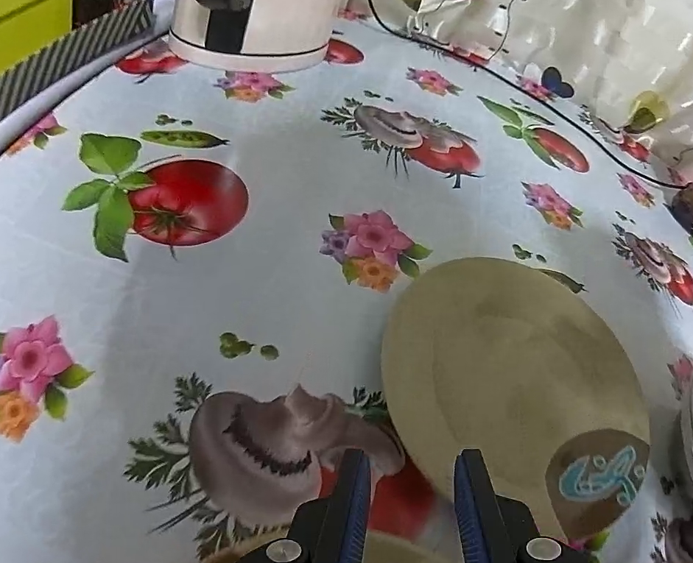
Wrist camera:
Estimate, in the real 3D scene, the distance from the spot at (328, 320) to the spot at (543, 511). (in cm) Just about 12.6 centimeters.
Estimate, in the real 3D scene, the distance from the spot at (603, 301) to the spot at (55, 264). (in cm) Just about 32.6 centimeters.
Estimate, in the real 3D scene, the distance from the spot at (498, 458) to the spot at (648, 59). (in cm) Just about 50.6 centimeters.
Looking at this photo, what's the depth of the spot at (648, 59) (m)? Estimated at 0.404 meters.
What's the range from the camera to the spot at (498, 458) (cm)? Around 17.3 centimeters.
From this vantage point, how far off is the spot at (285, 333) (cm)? It's 19.7 centimeters away.
